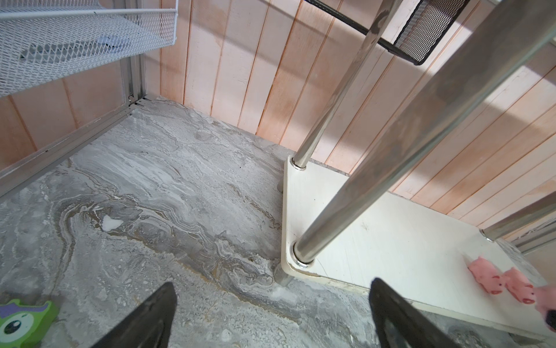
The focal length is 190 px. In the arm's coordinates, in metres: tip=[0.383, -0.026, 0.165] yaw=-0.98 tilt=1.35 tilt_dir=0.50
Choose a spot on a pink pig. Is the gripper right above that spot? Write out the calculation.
Pink pig: at (483, 270)
Where the gripper would land: below the picture
Offset right in the picture: about 0.372 m
Offset up in the picture: about 0.099 m
Picture right, in the arm's axes = (cos(yaw), sin(yaw)) = (cos(-0.98), sin(-0.98)) = (0.557, -0.830)
Picture up, in the arm's axes = (-sin(yaw), cos(yaw)) = (0.830, 0.557)
Move = offset right * picture right + offset up * picture up = 0.372 * (0.557, -0.830) + 0.099 * (0.830, 0.557) = (0.289, -0.254) m
Target = tip + move = (0.383, -0.026) + (0.289, -0.254) = (0.672, -0.280) m
Length of the move = sqrt(0.289^2 + (-0.254)^2) = 0.385 m
Lined up (within 0.02 m)? 0.385 >= 0.02, so no
